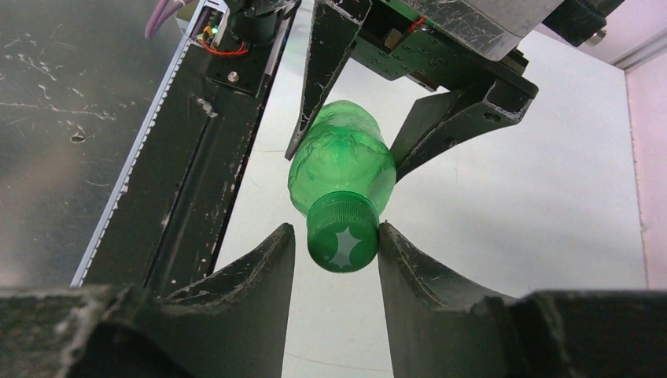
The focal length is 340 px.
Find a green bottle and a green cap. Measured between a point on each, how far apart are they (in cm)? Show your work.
Green bottle: at (341, 181), depth ≈ 16.1 cm
Green cap: at (344, 220), depth ≈ 13.4 cm
Difference in the image plane ≈ 1.6 cm
Depth difference = 16.1 − 13.4 = 2.7 cm
Straight-line distance = √(difference in the image plane² + depth difference²) = √(1.6² + 2.7²) = 3.1 cm
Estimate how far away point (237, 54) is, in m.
0.471
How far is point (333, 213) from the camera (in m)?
0.137
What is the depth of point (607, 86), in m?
0.709
